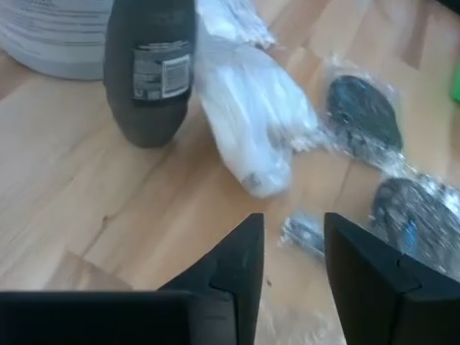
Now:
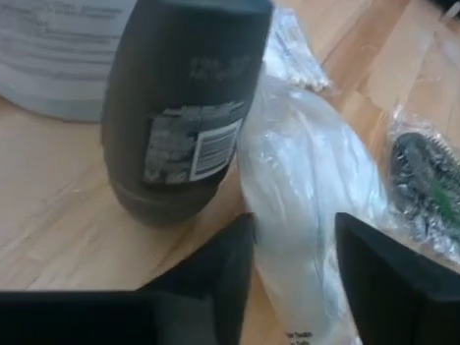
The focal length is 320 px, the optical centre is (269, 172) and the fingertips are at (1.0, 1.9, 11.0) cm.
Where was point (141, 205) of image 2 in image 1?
[133, 120]
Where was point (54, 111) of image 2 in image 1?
[65, 72]
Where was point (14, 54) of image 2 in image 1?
[35, 30]
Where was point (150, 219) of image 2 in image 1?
[141, 133]
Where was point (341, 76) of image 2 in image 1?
[287, 35]
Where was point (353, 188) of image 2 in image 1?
[280, 104]
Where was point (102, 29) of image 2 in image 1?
[95, 7]
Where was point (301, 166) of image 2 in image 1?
[243, 94]
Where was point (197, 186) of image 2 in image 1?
[167, 103]
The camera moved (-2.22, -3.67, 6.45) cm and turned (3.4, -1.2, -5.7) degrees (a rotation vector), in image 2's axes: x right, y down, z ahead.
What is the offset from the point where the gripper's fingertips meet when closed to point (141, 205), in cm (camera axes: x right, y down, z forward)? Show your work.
In image 1: (133, 120)
Lens distortion: small
With the camera's turn undone = (133, 120) rotated by (-3.4, 1.2, 5.7) degrees = (147, 127)
Parallax in y = 127 - 205 = -78 px
Pixels from centre = 127 - 172 = -45 px
Depth = (focal length × move down - pixels from centre × move ahead) / parallax = (320 × (-3.67) - (-45) × 6.45) / (-78) = (-1174.4 - (-290.25)) / (-78) = -884.15 / (-78) = 11.3 cm
Right of the camera = (x - centre x) × depth / focal length = (141 - 269) × 11.3 / 320 = -4.5 cm
Down from the camera = (y - centre y) × depth / focal length = (205 - 172) × 11.3 / 320 = 1.2 cm
Offset = (right, down, depth) - fingertips = (-4.5, 1.2, 11.3) - (1.0, 1.9, 11.0) = (-5.5, -0.7, 0.3) cm
Between the fingers? no
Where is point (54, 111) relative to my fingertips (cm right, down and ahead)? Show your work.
In image 1: (65, 72)
Lens distortion: small
With the camera's turn undone = (65, 72) rotated by (-3.4, 1.2, 5.7) degrees = (87, 75)
Parallax in y = 75 - 111 = -36 px
Pixels from centre = 75 - 172 = -97 px
Depth = (focal length × move down - pixels from centre × move ahead) / parallax = (320 × (-3.67) - (-97) × 6.45) / (-36) = (-1174.4 - (-625.65)) / (-36) = -548.75 / (-36) = 15.2 cm
Right of the camera ≈ -10.4 cm
Down from the camera ≈ -2.9 cm
Offset = (right, down, depth) - fingertips = (-10.4, -2.9, 15.2) - (1.0, 1.9, 11.0) = (-11.4, -4.8, 4.2) cm
Between the fingers? no
